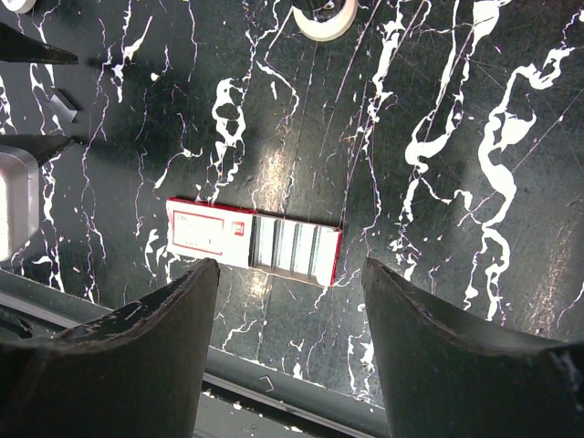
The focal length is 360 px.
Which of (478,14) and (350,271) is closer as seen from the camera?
(478,14)

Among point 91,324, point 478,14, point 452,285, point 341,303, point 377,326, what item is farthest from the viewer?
point 341,303

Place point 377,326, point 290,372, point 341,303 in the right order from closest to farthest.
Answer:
point 377,326 → point 341,303 → point 290,372

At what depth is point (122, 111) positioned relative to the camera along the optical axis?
265 mm

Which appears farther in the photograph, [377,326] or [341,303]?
[341,303]

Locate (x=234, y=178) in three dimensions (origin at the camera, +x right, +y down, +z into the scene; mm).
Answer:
(-42, -31, 249)

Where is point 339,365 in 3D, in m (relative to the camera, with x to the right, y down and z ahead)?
(0.032, 0.103, 0.256)

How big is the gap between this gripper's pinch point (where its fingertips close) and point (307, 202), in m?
0.095

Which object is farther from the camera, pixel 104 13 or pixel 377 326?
pixel 104 13

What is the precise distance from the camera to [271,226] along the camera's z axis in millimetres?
242

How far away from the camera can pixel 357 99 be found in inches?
8.49

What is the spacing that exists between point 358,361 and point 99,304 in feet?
0.741

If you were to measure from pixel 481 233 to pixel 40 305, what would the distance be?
1.275ft

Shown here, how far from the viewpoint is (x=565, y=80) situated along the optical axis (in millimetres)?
184

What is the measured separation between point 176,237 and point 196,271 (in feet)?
0.477

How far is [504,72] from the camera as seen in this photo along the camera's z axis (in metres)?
0.191

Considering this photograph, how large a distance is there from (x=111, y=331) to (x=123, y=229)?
234 millimetres

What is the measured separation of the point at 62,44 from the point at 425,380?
327 mm

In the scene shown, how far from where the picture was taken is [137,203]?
27.8 cm

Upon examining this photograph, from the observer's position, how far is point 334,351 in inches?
10.05

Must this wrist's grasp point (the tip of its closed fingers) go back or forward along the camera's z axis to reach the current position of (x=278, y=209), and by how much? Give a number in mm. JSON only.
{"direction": "forward", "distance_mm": 96}

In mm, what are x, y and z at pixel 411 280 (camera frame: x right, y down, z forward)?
(74, 37, 229)

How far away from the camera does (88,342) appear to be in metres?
0.065

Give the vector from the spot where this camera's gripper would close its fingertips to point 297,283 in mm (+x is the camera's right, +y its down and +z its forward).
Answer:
(3, 23, 103)

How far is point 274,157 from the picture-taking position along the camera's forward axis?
0.238 meters

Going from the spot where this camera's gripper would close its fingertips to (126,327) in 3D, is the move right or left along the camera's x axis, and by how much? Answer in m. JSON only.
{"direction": "left", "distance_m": 0.036}

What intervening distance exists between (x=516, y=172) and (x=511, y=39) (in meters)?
0.070
